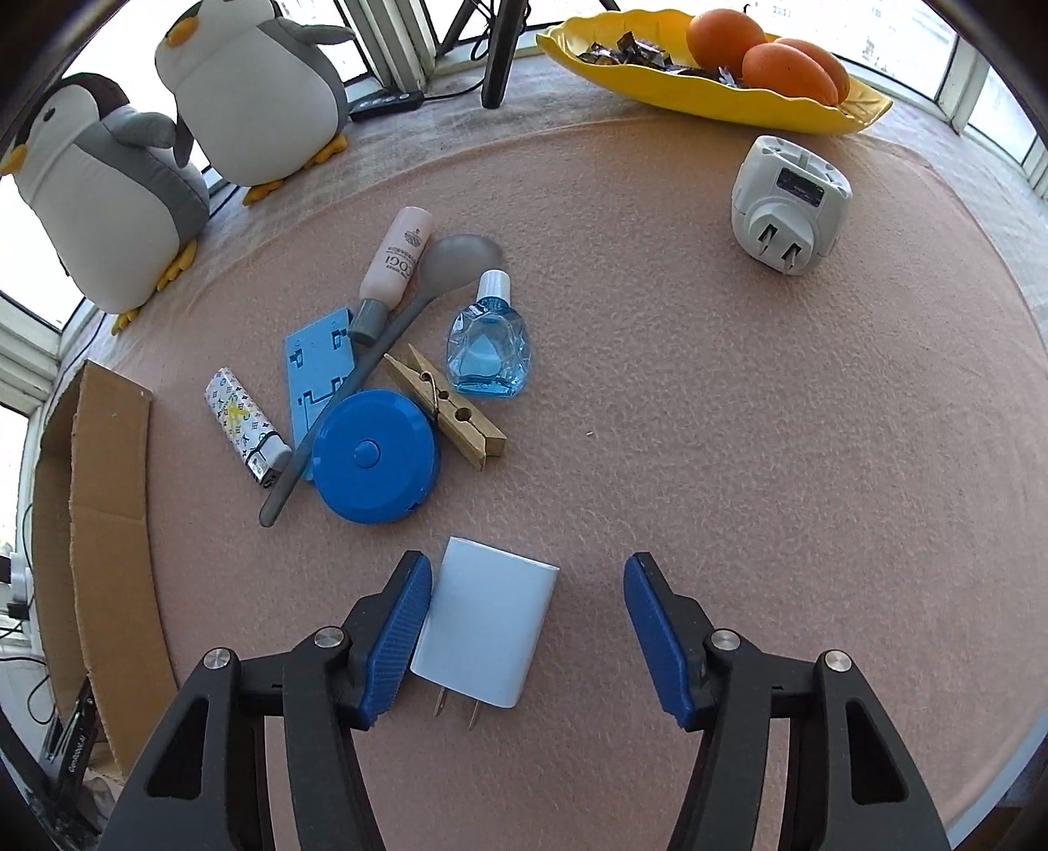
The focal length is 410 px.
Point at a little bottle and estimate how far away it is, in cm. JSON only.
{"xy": [489, 347], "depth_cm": 13.9}
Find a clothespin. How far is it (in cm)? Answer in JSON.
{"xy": [475, 435], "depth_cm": 13.6}
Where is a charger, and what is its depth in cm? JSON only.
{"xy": [791, 202], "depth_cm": 11.5}
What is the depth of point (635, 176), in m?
0.17
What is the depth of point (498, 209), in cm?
18.0
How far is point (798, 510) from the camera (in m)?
0.12
